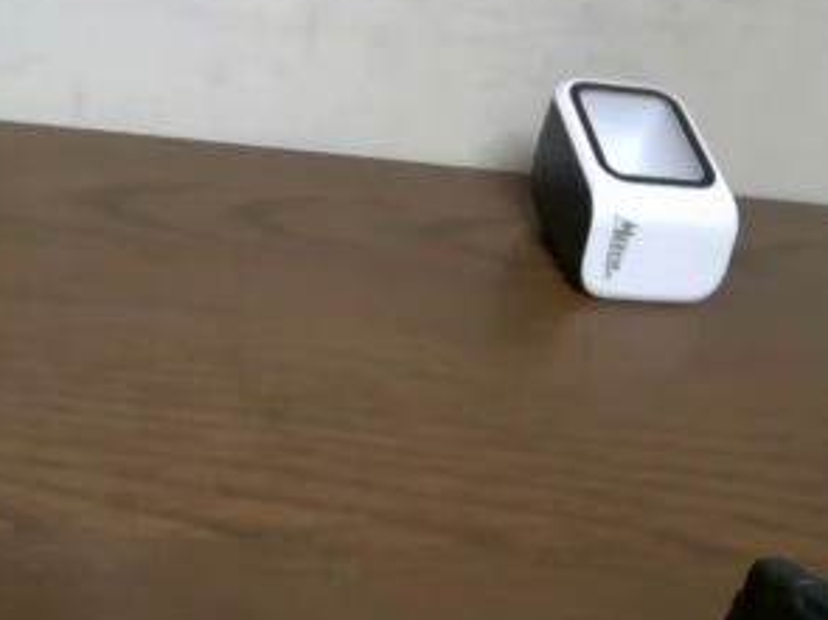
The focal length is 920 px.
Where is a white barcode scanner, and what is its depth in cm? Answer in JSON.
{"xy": [635, 203], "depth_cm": 49.0}
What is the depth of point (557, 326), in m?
0.482
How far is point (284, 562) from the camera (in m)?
0.319
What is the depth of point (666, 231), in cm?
49.9
